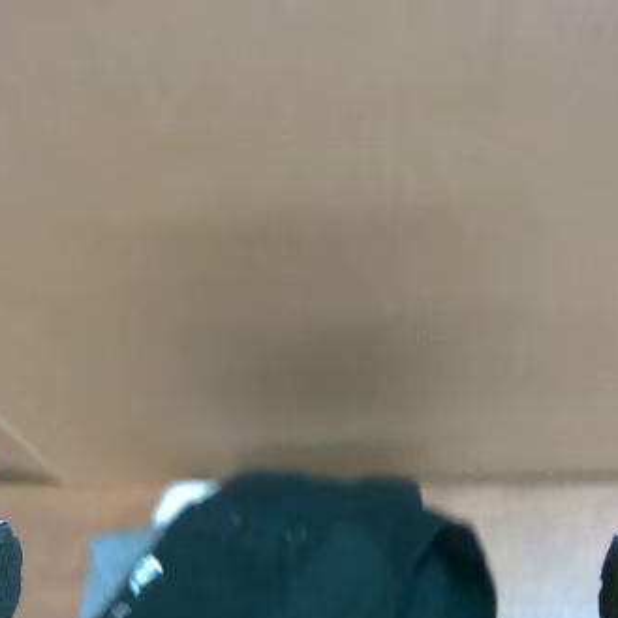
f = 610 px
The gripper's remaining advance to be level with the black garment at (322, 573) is 18.2 cm.
